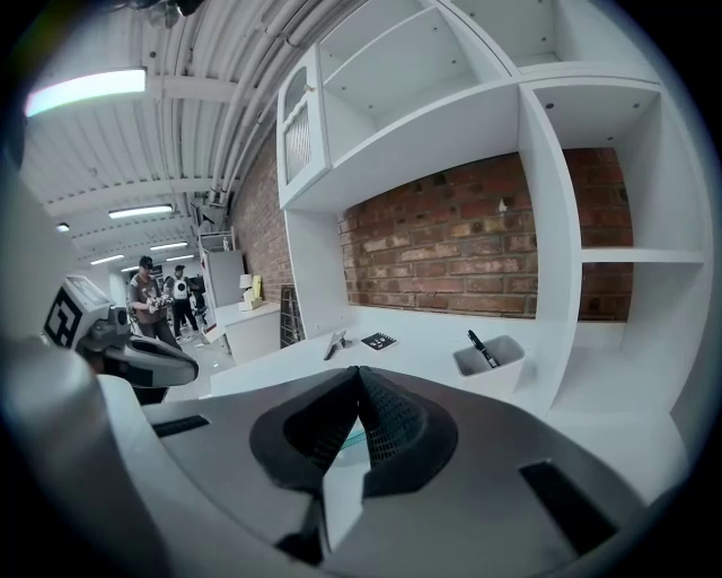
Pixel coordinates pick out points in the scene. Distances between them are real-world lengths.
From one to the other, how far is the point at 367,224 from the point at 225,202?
3.347m

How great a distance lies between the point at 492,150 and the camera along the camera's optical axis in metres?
0.284

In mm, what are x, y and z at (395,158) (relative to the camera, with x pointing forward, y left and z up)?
(350, -84, 303)

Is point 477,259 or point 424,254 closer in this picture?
point 477,259

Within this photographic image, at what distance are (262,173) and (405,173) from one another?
182.6 cm

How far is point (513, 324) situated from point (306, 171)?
27.17 inches

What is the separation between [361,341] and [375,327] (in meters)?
0.116

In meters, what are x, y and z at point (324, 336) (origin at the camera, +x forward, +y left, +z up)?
(0.650, 0.144, -0.208)

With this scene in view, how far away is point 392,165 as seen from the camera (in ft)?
1.247

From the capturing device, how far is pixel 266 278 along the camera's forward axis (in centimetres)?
177.4

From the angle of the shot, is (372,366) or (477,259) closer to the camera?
(372,366)

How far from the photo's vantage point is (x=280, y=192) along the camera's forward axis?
552 mm

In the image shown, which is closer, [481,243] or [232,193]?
[481,243]

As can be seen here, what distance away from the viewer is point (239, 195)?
7.499 feet

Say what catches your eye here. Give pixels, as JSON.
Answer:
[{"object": "pouch", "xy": [352, 439]}]

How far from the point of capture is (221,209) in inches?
109.88

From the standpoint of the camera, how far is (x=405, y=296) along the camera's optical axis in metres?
0.663

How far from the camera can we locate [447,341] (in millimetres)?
454
